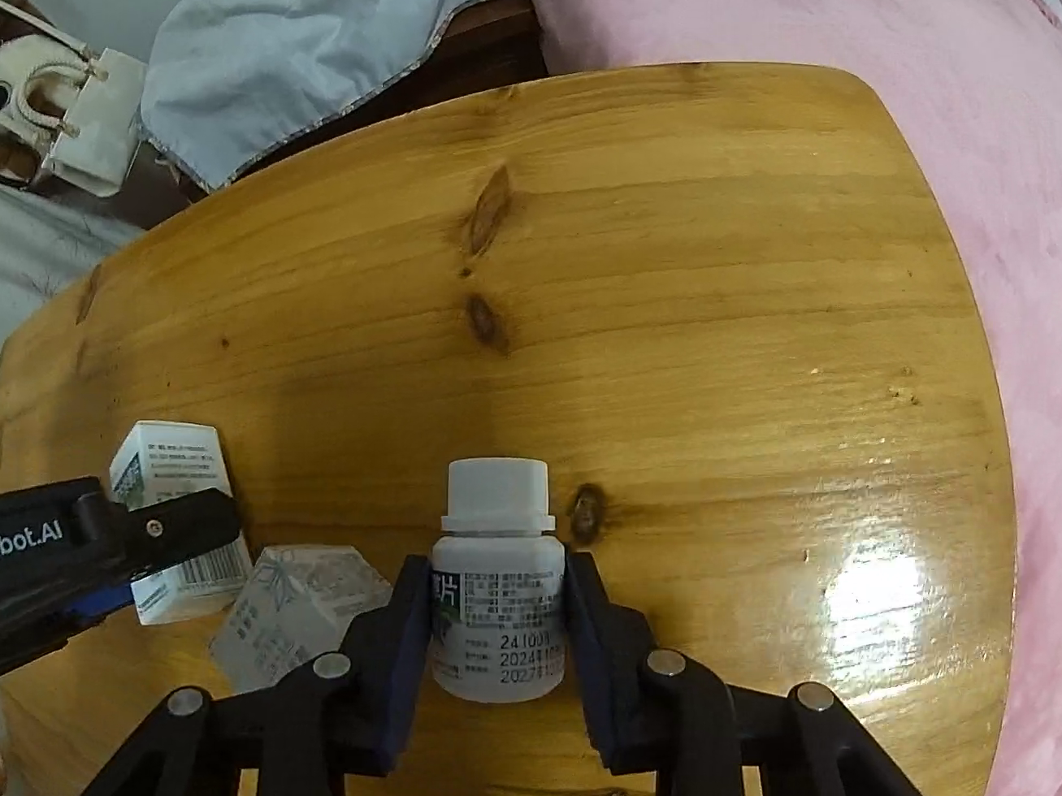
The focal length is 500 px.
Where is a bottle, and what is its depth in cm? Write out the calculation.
Position in the image: (499, 571)
Endpoints: (432, 580), (562, 580)
Size in the image = 562 - 432 = 130 px
Actual size ≈ 2.8 cm
Distance from the camera = focal length * actual size / size in the image = 500 * 2.8 / 130 = 10.8 cm
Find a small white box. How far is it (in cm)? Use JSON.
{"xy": [165, 461], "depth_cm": 13.9}
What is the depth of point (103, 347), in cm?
21.2
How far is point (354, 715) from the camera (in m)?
0.07
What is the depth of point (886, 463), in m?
0.11
